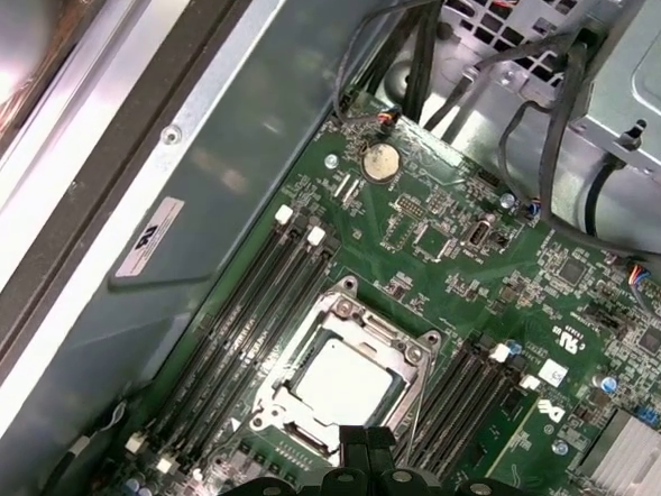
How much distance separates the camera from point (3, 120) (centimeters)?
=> 27.9cm
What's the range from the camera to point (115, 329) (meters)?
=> 0.163m
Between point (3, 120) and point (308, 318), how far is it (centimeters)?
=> 23.0cm
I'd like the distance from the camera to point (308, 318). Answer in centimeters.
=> 24.9cm
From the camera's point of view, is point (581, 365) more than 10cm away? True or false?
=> true
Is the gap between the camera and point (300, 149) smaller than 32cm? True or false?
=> true
